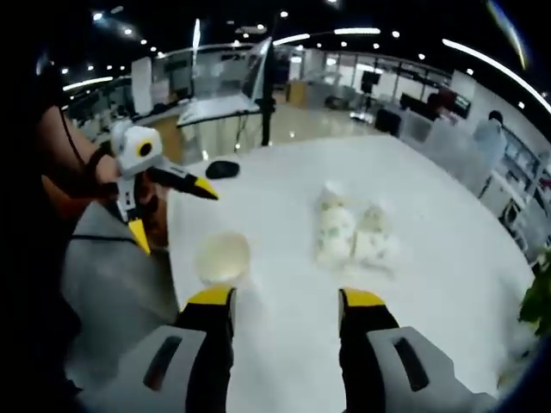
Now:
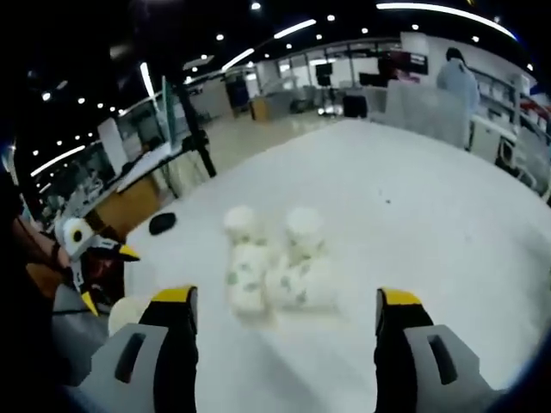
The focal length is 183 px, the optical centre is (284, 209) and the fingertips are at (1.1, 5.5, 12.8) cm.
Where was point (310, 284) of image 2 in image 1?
[388, 247]
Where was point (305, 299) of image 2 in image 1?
[382, 256]
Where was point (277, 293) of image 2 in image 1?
[365, 247]
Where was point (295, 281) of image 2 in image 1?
[380, 242]
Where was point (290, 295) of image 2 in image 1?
[373, 250]
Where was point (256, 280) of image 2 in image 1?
[351, 236]
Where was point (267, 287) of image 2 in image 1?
[356, 243]
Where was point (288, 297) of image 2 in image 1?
[372, 251]
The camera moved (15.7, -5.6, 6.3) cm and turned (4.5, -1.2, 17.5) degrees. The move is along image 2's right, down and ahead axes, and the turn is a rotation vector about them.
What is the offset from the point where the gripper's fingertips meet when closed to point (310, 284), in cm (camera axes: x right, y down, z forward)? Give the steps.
Same point in image 1: (388, 247)
Lens distortion: too large to triangulate
Estimated depth: about 18.6 cm
Right of the camera: about 2.8 cm
Down from the camera: about 8.1 cm
Offset = (right, down, depth) - fingertips = (2.8, 8.1, 18.6) - (1.1, 5.5, 12.8) = (1.7, 2.6, 5.8) cm
Between the fingers? no
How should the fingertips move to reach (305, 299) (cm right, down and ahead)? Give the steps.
Same point in image 1: (382, 256)
Lens distortion: too large to triangulate
Estimated depth: about 18.8 cm
Right of the camera: about 2.3 cm
Down from the camera: about 10.2 cm
Offset = (right, down, depth) - fingertips = (2.3, 10.2, 18.8) - (1.1, 5.5, 12.8) = (1.2, 4.7, 6.0) cm
Between the fingers? no
